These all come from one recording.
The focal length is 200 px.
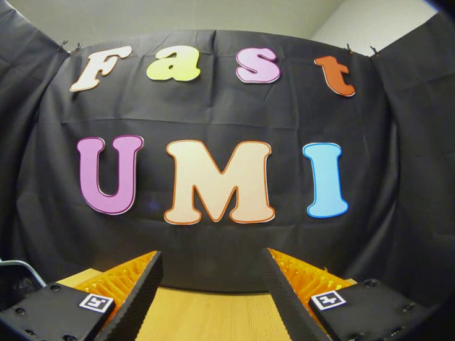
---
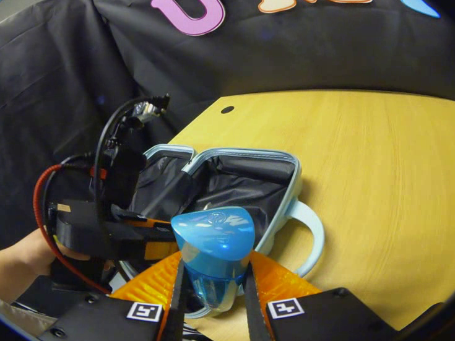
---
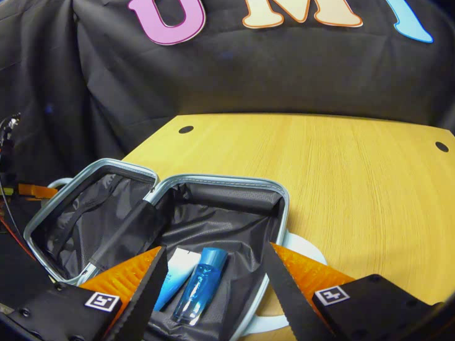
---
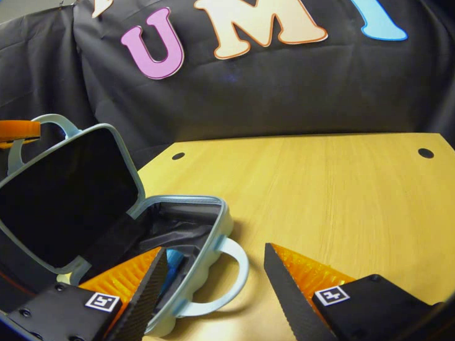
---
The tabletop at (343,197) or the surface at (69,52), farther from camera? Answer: the surface at (69,52)
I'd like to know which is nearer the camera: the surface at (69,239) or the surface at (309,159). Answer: the surface at (69,239)
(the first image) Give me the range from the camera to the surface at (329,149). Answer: roughly 0.719 metres
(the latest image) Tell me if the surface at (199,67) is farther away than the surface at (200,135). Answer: no
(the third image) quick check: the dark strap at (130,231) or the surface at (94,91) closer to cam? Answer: the dark strap at (130,231)
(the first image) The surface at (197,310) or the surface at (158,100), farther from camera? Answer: the surface at (158,100)
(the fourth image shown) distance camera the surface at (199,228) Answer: roughly 0.392 metres
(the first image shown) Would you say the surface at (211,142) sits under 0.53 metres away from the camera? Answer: no
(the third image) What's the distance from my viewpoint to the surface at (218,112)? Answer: roughly 0.727 metres
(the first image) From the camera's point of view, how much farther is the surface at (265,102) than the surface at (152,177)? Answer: roughly 0.119 metres
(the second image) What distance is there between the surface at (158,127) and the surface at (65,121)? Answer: roughly 0.540 metres
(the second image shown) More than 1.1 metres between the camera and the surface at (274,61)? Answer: no
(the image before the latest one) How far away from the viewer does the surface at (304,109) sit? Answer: roughly 0.631 metres
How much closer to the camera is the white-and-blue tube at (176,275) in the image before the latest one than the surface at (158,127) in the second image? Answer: 0.788 metres
